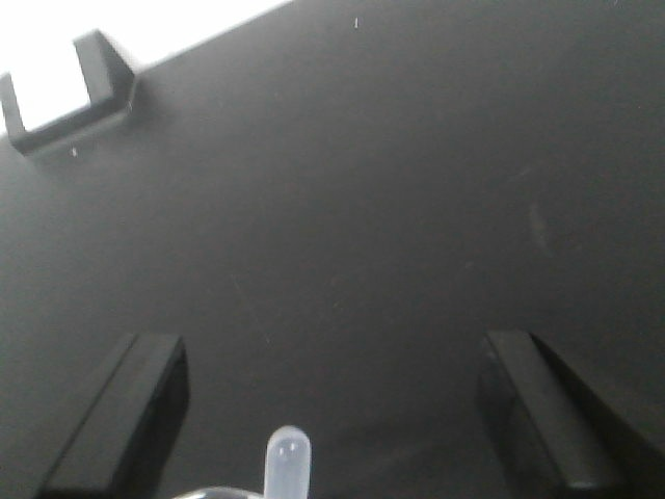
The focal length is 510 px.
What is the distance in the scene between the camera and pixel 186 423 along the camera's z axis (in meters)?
0.294

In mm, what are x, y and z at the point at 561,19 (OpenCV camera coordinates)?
(175, -163, 394)

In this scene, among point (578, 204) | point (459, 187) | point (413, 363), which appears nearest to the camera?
point (413, 363)

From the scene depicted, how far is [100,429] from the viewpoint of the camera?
0.082m

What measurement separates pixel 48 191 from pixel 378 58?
0.357 m

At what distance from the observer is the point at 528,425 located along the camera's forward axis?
88 mm

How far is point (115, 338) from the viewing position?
1.184 ft

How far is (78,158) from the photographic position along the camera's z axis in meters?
0.549

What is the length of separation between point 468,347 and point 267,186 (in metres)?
0.207

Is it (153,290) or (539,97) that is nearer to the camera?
(539,97)

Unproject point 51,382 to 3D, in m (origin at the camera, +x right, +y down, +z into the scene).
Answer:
(-0.193, 0.104, 0.358)

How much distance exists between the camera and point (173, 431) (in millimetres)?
104

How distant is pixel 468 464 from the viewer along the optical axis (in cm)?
22.7

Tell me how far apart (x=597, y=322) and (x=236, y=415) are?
0.632 ft

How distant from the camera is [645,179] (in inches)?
11.14

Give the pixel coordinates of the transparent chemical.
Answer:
(288,466)

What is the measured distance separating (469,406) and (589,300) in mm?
79

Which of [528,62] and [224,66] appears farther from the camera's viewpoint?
[224,66]
